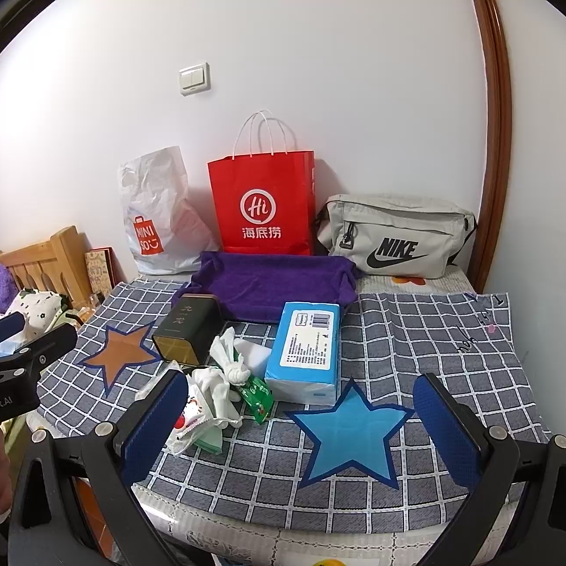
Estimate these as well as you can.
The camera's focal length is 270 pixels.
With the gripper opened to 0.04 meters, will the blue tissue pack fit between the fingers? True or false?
False
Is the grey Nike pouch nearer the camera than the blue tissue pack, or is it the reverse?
The blue tissue pack
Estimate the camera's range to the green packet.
0.331 meters
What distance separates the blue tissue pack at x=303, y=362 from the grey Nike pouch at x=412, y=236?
0.395 meters
